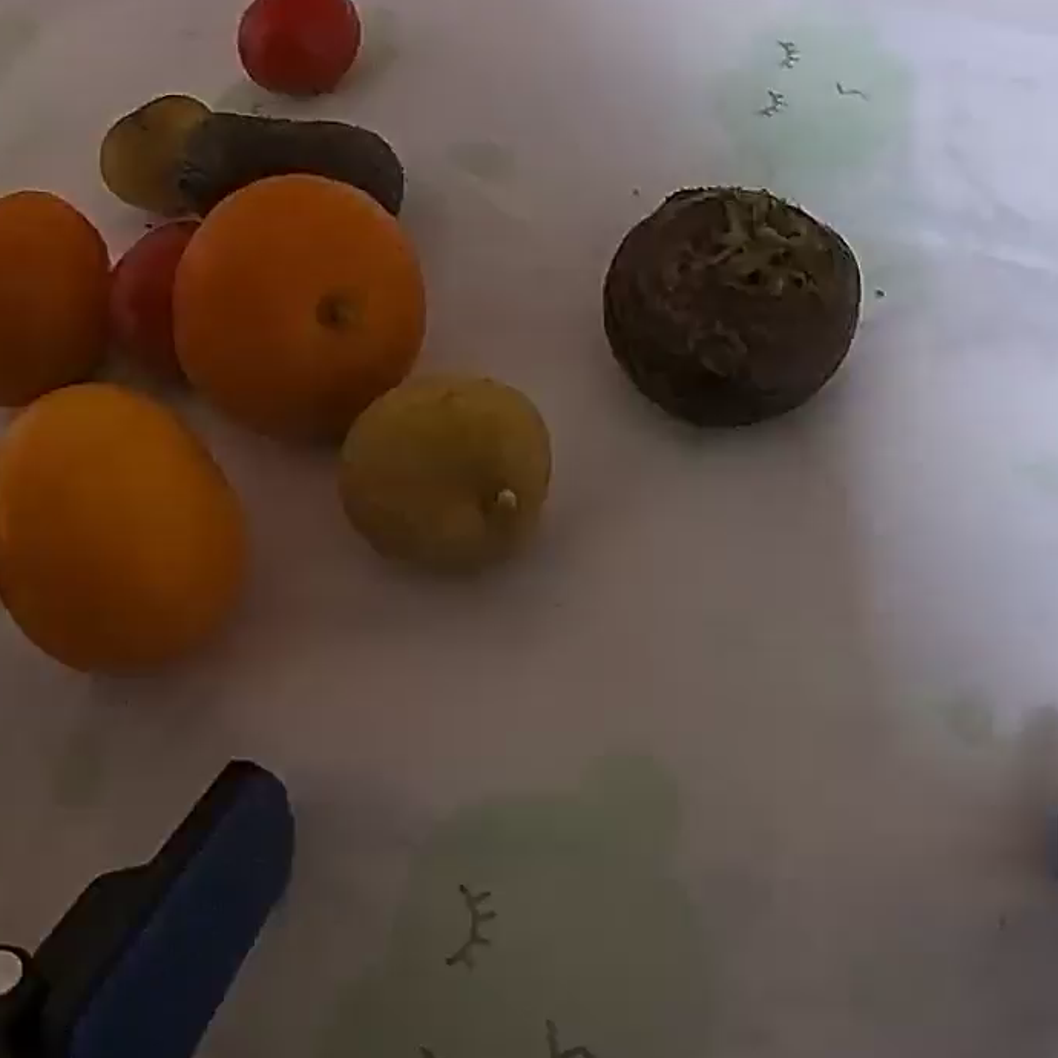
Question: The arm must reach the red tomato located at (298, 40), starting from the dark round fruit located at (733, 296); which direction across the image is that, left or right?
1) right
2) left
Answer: 2

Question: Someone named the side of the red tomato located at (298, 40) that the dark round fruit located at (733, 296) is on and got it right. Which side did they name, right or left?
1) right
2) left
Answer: 1

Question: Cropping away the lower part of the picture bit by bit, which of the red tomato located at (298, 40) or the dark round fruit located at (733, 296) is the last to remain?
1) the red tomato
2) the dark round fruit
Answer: 1

